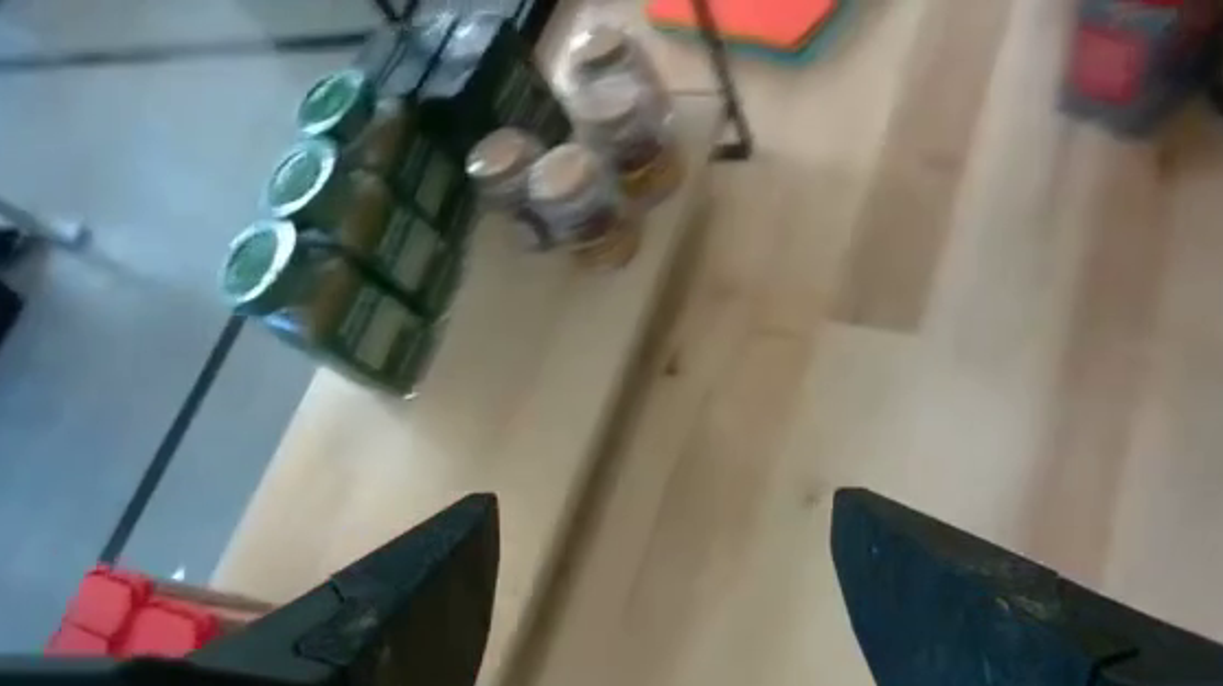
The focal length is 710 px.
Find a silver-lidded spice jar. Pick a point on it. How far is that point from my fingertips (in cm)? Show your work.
Where the fingertips would meet: pixel (658, 524), depth ≈ 11.0 cm
Silver-lidded spice jar: pixel (575, 198), depth ≈ 32.1 cm
Forward = object depth − fingertip depth = 32.1 − 11.0 = 21.1 cm
Right of the fingertips ≈ -1.8 cm
Down from the fingertips ≈ -11.0 cm
Total distance = √(forward² + right² + down²) = √(21.1² + (-1.8)² + (-11.0)²) = 23.9 cm
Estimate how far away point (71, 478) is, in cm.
199.5
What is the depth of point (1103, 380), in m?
0.294
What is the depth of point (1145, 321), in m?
0.295
